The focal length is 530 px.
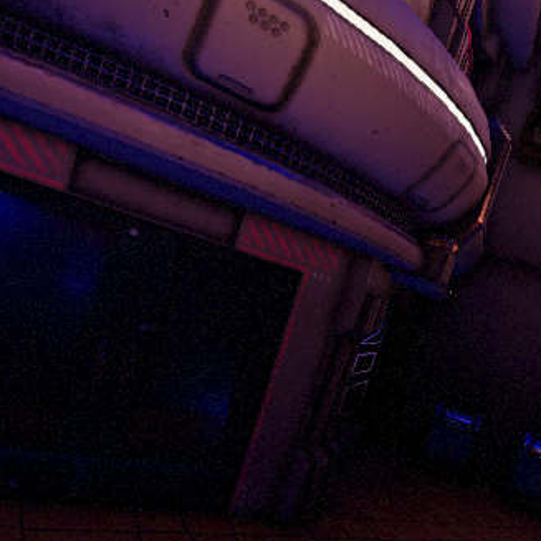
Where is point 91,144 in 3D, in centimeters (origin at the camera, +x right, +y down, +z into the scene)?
(-120, -84, 412)

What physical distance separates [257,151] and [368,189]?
3.51ft

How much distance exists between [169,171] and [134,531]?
9.93 ft

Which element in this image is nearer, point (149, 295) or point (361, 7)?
point (361, 7)

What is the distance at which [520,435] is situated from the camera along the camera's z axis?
30.4 feet

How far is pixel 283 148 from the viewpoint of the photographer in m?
3.91

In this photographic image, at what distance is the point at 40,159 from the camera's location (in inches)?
174

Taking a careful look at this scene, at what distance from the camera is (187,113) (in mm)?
3645

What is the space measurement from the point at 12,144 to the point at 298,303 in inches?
102

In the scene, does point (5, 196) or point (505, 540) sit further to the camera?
point (505, 540)

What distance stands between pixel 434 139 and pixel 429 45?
645mm

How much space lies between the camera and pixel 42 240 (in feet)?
15.0

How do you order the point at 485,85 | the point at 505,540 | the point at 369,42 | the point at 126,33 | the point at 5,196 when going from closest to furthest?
the point at 126,33, the point at 369,42, the point at 5,196, the point at 505,540, the point at 485,85

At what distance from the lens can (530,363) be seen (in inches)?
369

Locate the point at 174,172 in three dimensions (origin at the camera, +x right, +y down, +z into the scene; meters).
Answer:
(-0.64, -0.66, 4.06)

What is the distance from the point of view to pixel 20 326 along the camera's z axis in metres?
4.58

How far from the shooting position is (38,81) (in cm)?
336

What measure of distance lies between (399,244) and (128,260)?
91.9 inches

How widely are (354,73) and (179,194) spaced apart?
192 cm

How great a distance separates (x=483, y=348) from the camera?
32.0ft

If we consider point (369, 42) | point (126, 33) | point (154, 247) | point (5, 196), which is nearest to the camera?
point (126, 33)

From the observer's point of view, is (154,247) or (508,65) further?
(508,65)

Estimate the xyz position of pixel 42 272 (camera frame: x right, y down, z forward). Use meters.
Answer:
(-1.76, 0.05, 4.59)
